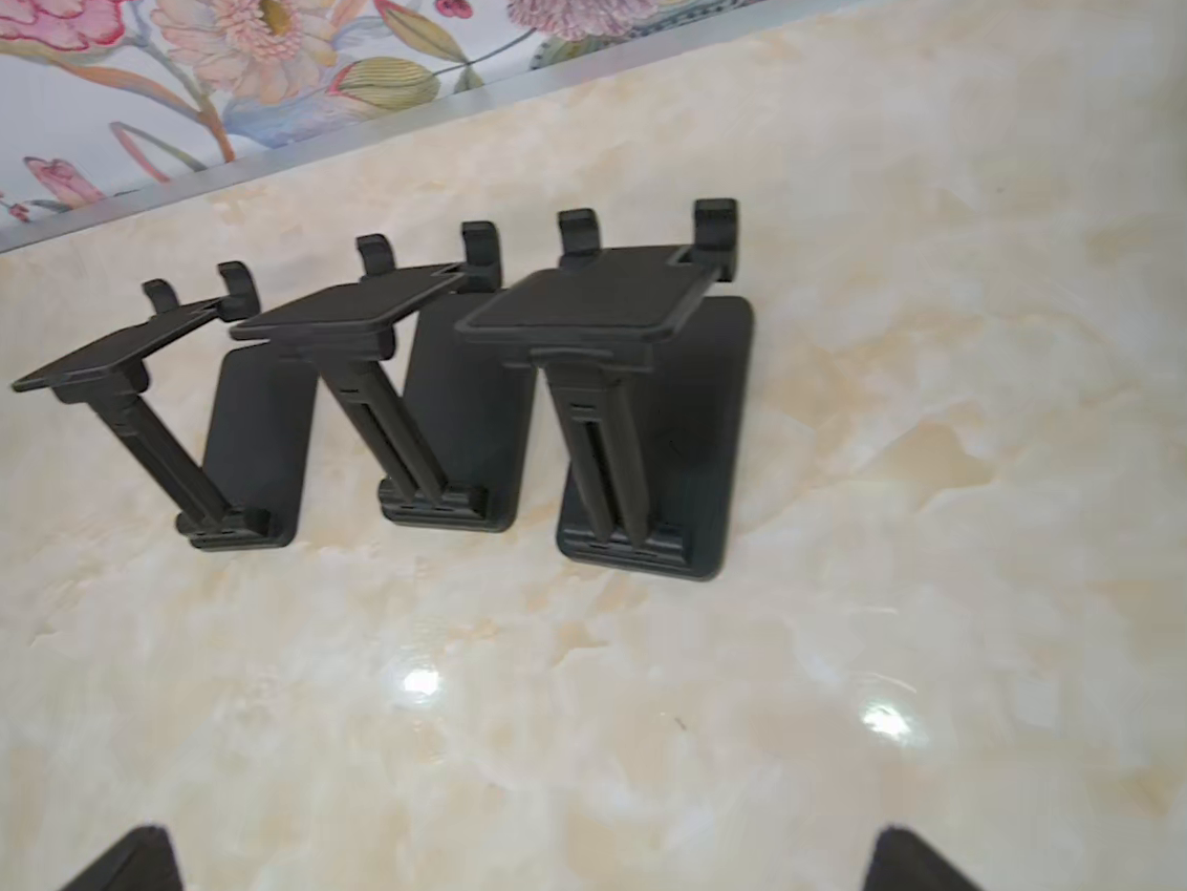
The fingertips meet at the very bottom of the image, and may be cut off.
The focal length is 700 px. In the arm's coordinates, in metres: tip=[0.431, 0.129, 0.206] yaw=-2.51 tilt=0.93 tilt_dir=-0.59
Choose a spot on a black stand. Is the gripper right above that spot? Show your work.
Black stand: pixel (236, 497)
Spot straight below the gripper: (744, 828)
Gap right in the picture ≈ -0.257 m
Gap up in the picture ≈ 0.150 m
Picture right, in the arm's axes = (cos(yaw), sin(yaw)) = (cos(-2.51), sin(-2.51)) = (-0.807, -0.590)
Picture up, in the arm's axes = (-sin(yaw), cos(yaw)) = (0.590, -0.807)
Move = gap right × picture right + gap up × picture up = -0.257 × (-0.807, -0.590) + 0.150 × (0.590, -0.807) = (0.296, 0.031) m
Target = tip + move = (0.431, 0.129) + (0.296, 0.031) = (0.727, 0.160) m
Length of the move = √(0.296² + 0.031²) = 0.298 m
Lined up (within 0.02 m)? 0.298 ≥ 0.02, so no
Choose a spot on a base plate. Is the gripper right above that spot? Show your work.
Base plate: pixel (690, 393)
Spot straight below the gripper: (744, 828)
Gap right in the picture ≈ -0.004 m
Gap up in the picture ≈ 0.158 m
Picture right, in the arm's axes = (cos(yaw), sin(yaw)) = (cos(-2.51), sin(-2.51)) = (-0.807, -0.590)
Picture up, in the arm's axes = (-sin(yaw), cos(yaw)) = (0.590, -0.807)
Move = gap right × picture right + gap up × picture up = -0.004 × (-0.807, -0.590) + 0.158 × (0.590, -0.807) = (0.096, -0.125) m
Target = tip + move = (0.431, 0.129) + (0.096, -0.125) = (0.527, 0.004) m
Length of the move = √(0.096² + (-0.125)²) = 0.158 m
Lined up (within 0.02 m)? 0.158 ≥ 0.02, so no
